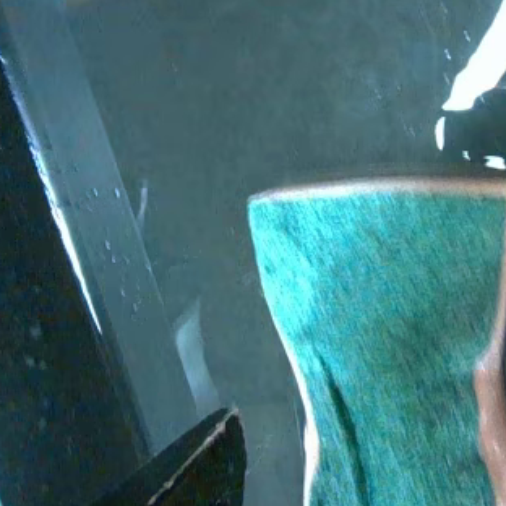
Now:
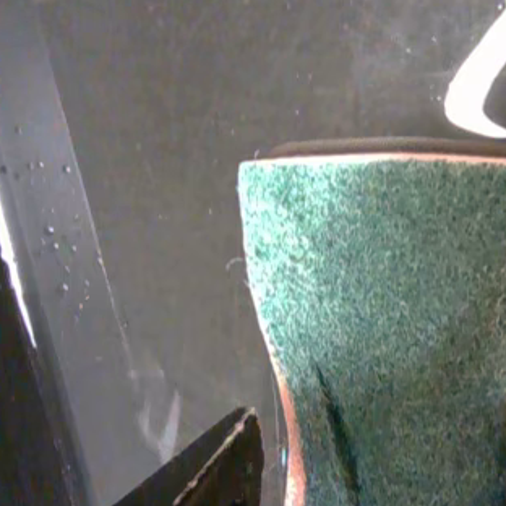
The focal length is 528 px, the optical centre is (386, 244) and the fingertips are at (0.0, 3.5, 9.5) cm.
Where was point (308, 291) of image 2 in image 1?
[308, 298]
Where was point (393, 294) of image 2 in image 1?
[370, 298]
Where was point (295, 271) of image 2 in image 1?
[297, 284]
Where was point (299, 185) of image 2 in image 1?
[295, 218]
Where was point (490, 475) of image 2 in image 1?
[458, 431]
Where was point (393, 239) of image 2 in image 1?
[367, 256]
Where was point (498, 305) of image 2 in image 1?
[451, 303]
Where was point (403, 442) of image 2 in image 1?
[385, 409]
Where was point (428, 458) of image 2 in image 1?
[405, 420]
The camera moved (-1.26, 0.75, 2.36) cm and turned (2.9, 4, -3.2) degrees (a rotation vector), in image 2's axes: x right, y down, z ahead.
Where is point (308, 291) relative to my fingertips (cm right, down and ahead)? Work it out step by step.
In image 1: (308, 298)
Lens distortion: small
With the camera's turn undone = (308, 298) rotated by (-2.9, -4, 3.2) degrees = (266, 320)
Disparity in x = 266 - 308 = -42 px
Pixels from centre = 266 - 386 = -120 px
Depth = (focal length * move right - pixels from centre * move ahead) / disparity = (528 * (-1.26) - (-120) * 2.36) / (-42) = (-665.28 - (-283.2)) / (-42) = -382.08 / (-42) = 9.1 cm
Right of the camera = (x - centre x) * depth / focal length = (308 - 386) * 9.1 / 528 = -1.3 cm
Down from the camera = (y - centre y) * depth / focal length = (291 - 244) * 9.1 / 528 = 0.8 cm
From the fingertips = (right, down, depth) - fingertips = (-1.3, 0.8, 9.1) - (0.0, 3.5, 9.5) = (-1.3, -2.7, -0.4) cm
Between the fingers? no
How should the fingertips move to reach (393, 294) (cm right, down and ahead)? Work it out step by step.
In image 1: (370, 298)
Lens distortion: small
With the camera's turn undone = (370, 298) rotated by (-2.9, -4, 3.2) degrees = (329, 323)
Disparity in x = 329 - 393 = -64 px
Pixels from centre = 329 - 386 = -57 px
Depth = (focal length * move right - pixels from centre * move ahead) / disparity = (528 * (-1.26) - (-57) * 2.36) / (-64) = (-665.28 - (-134.52)) / (-64) = -530.76 / (-64) = 8.3 cm
Right of the camera = (x - centre x) * depth / focal length = (393 - 386) * 8.3 / 528 = 0.1 cm
Down from the camera = (y - centre y) * depth / focal length = (294 - 244) * 8.3 / 528 = 0.8 cm
From the fingertips = (right, down, depth) - fingertips = (0.1, 0.8, 8.3) - (0.0, 3.5, 9.5) = (0.1, -2.7, -1.2) cm
Between the fingers? no
